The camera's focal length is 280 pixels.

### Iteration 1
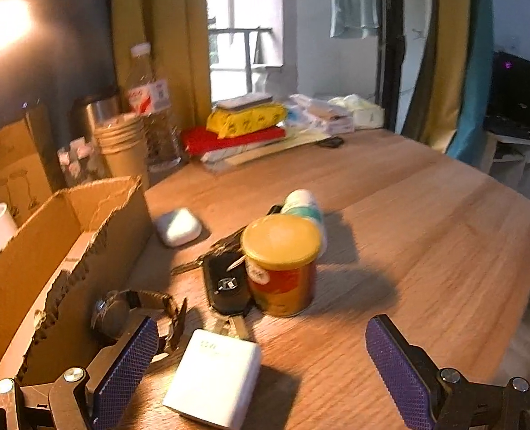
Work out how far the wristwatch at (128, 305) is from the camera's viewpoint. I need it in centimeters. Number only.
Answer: 20.0
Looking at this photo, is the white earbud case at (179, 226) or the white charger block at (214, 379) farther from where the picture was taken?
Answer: white earbud case
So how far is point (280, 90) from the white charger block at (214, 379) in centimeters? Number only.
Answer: 240.2
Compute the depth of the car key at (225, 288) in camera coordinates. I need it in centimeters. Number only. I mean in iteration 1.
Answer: 21.7
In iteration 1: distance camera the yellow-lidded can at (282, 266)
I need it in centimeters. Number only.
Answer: 17.7

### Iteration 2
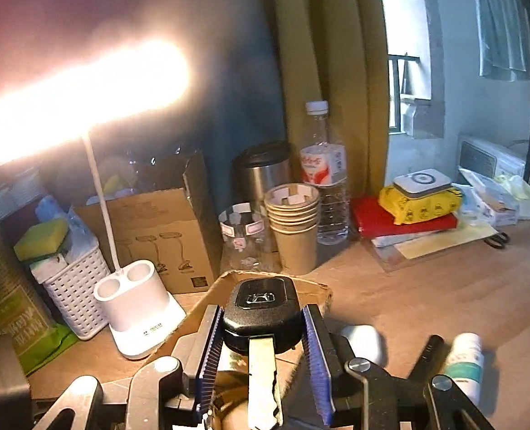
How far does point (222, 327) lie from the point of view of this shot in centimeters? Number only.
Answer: 10.5

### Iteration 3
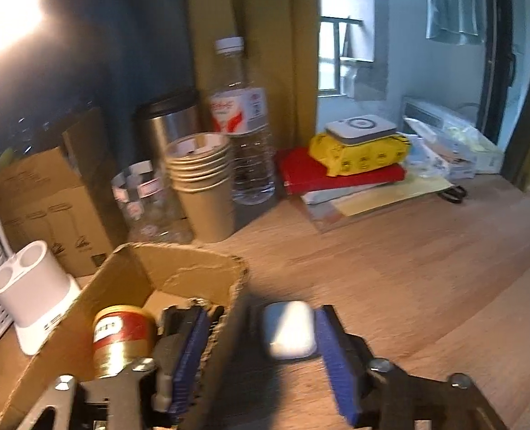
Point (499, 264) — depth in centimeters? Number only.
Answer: 25.0
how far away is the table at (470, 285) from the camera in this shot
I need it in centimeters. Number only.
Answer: 23.6
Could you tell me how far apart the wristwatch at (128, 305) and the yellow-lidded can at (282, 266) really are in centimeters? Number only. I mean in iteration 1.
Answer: 13.1
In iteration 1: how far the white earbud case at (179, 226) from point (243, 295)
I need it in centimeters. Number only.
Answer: 11.5
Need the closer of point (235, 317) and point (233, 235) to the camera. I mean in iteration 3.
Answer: point (235, 317)
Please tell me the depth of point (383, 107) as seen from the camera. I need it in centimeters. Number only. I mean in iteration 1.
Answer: 102.2
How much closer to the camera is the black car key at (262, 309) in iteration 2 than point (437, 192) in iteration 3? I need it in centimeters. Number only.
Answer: 26.4
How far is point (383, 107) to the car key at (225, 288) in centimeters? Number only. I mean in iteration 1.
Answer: 108.2
